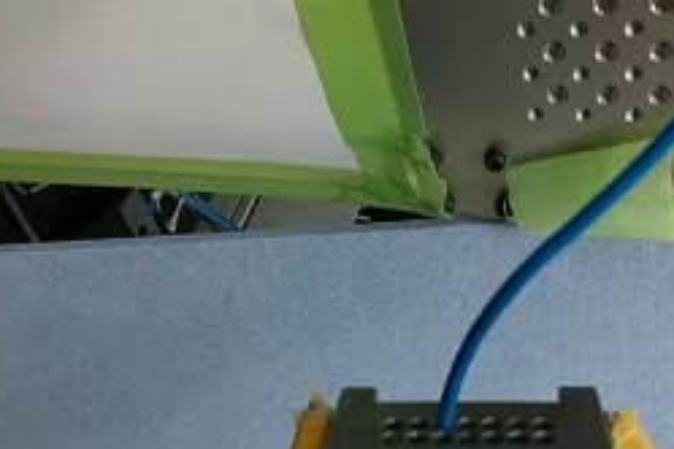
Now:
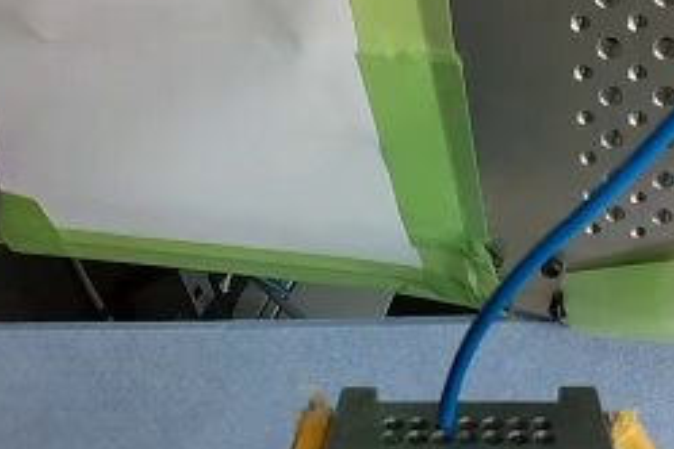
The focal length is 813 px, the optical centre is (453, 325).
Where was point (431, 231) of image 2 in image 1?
[365, 127]
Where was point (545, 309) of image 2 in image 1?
[491, 209]
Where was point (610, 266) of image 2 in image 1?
[556, 156]
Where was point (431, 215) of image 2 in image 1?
[364, 107]
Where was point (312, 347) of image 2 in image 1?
[247, 261]
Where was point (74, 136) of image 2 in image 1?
out of view
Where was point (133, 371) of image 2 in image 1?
[59, 297]
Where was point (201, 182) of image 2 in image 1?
[114, 83]
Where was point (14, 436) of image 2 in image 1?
out of view
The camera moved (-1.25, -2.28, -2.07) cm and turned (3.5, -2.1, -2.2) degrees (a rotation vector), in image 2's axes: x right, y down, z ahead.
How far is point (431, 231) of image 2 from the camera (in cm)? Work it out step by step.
Same point in image 1: (365, 127)
Lens distortion: small
With the camera's turn undone = (365, 127) rotated by (-3.5, 2.1, 2.2) degrees = (403, 177)
Disparity in y = 177 - 231 = -54 px
Pixels from centre = 177 - 325 = -148 px
Depth = (focal length * move down - pixels from centre * move ahead) / disparity = (813 * (-2.28) - (-148) * (-2.07)) / (-54) = (-1853.64 - 306.36) / (-54) = -2160 / (-54) = 40.0 cm
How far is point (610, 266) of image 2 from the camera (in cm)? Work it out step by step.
Same point in image 1: (556, 156)
Lens distortion: small
With the camera's turn undone = (556, 156) rotated by (-3.5, 2.1, 2.2) degrees = (591, 211)
Disparity in y = 211 - 266 = -55 px
Pixels from centre = 211 - 325 = -114 px
Depth = (focal length * move down - pixels from centre * move ahead) / disparity = (813 * (-2.28) - (-114) * (-2.07)) / (-55) = (-1853.64 - 235.98) / (-55) = -2089.62 / (-55) = 38.0 cm
